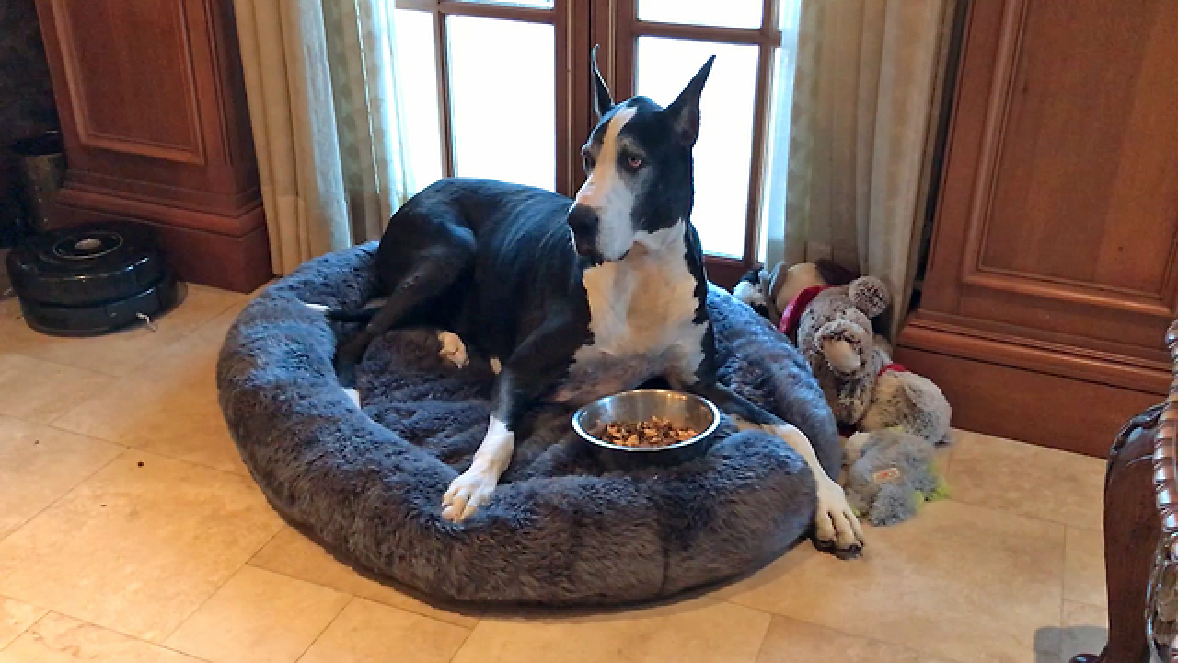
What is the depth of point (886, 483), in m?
2.156
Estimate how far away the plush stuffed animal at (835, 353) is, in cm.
234.8
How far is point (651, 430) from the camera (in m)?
2.053
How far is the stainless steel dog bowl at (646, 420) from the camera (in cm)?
208.6
